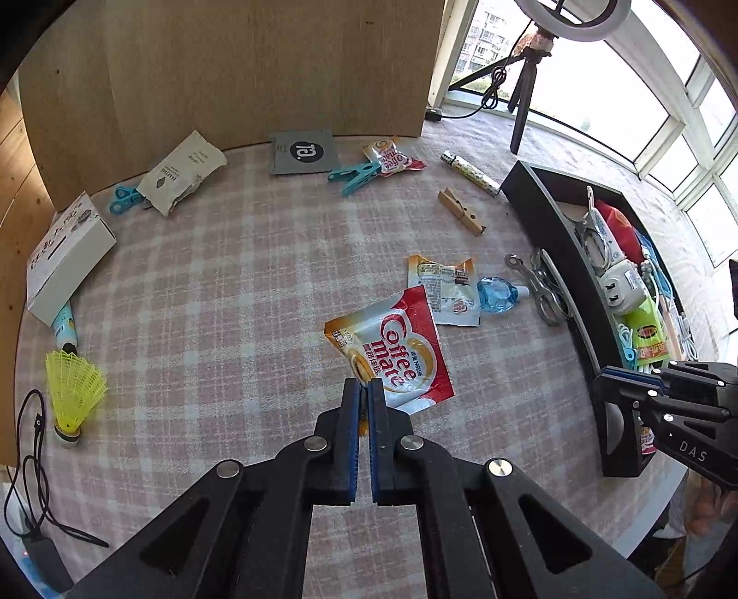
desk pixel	[208, 300]
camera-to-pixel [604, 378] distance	13.3 centimeters
